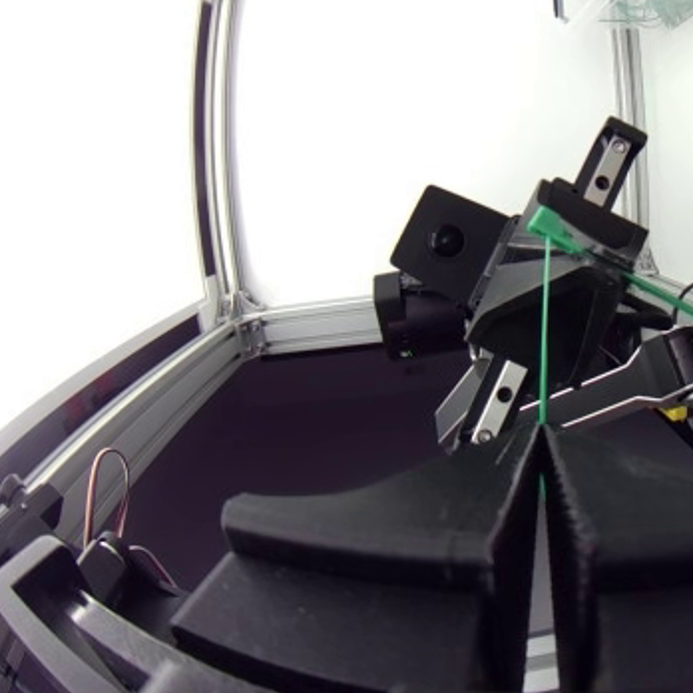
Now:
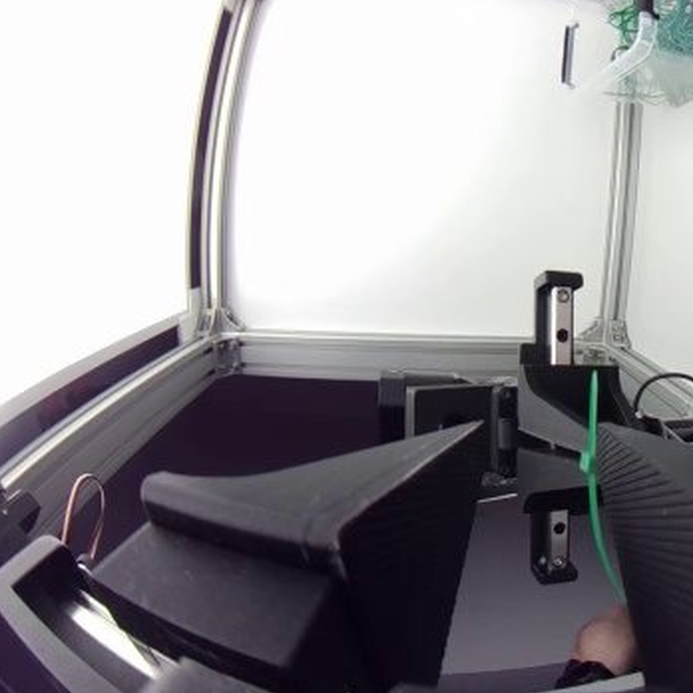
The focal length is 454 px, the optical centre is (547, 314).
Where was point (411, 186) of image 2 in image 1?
[416, 140]
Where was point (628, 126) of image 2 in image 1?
[626, 52]
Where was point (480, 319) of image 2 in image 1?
hidden
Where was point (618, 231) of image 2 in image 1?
hidden
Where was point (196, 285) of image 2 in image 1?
[211, 273]
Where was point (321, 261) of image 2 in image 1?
[335, 228]
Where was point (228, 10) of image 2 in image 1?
[207, 2]
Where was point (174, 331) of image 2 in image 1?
[193, 320]
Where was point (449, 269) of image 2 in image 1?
hidden
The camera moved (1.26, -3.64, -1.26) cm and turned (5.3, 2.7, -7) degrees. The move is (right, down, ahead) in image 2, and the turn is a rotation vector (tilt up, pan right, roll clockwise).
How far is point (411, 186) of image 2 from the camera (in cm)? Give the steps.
Same point in image 1: (416, 140)
Lens distortion: too large to triangulate
Depth ≈ 74.4 cm
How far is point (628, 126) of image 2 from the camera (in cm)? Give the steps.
Same point in image 1: (626, 52)
Lens distortion: too large to triangulate
Depth ≈ 78.2 cm
